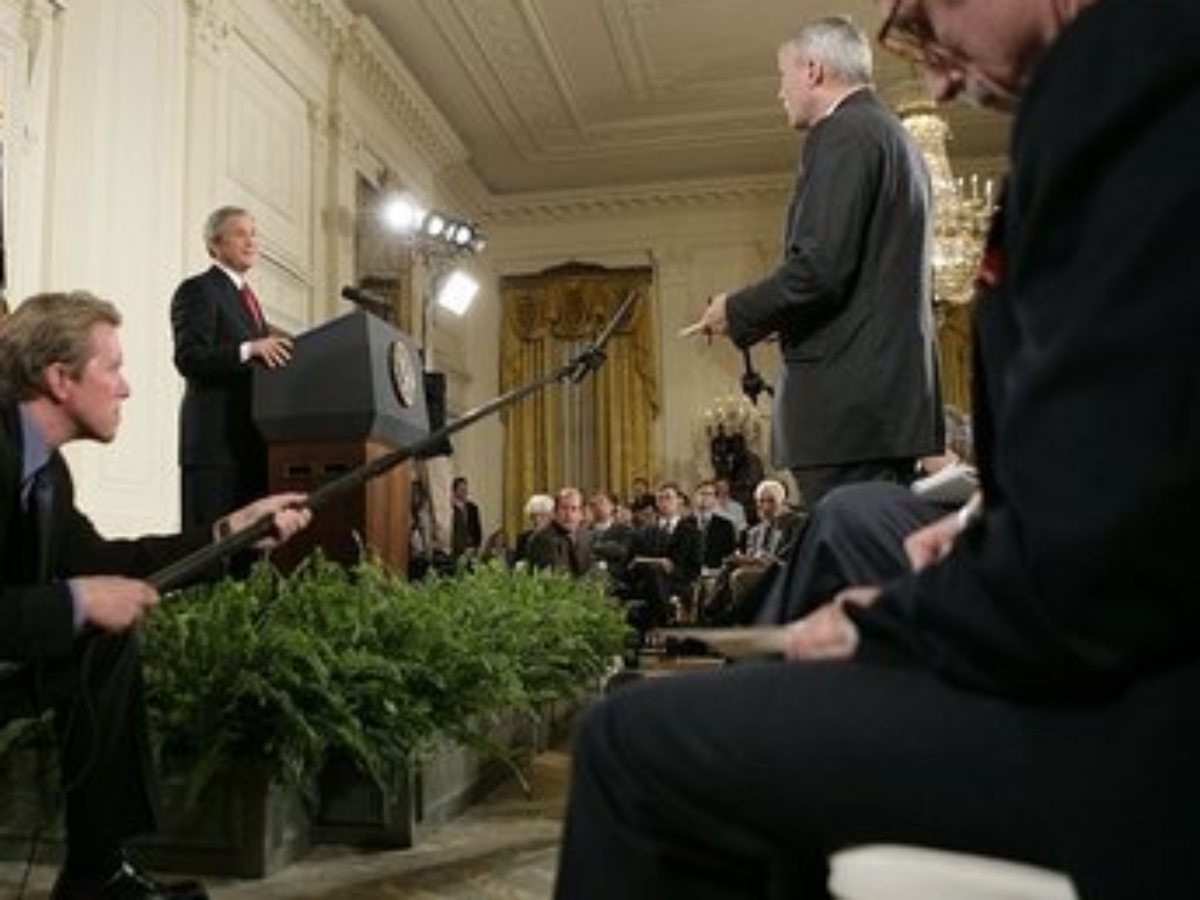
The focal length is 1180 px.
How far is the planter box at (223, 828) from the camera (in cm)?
248.2
